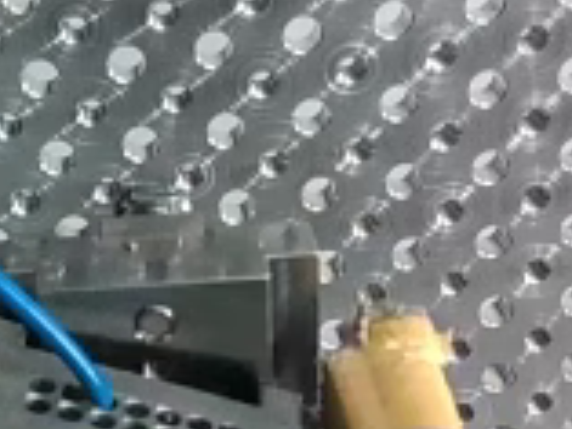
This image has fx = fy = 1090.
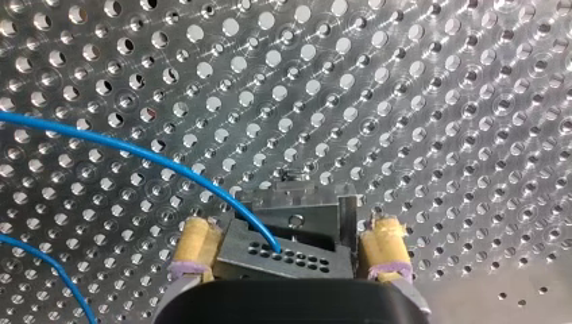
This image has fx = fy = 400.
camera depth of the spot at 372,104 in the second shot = 243 millimetres
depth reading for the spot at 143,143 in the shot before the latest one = 252 millimetres
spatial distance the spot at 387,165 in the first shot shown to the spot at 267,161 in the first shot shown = 28 millimetres
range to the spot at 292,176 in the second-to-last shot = 262 millimetres
